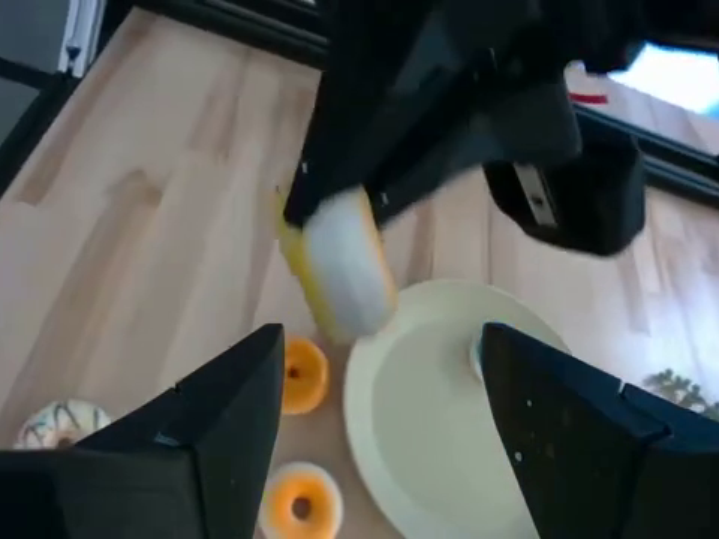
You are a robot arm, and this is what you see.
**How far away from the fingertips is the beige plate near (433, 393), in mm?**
253

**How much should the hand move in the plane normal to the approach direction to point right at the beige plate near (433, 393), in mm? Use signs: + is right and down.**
[50, 151]

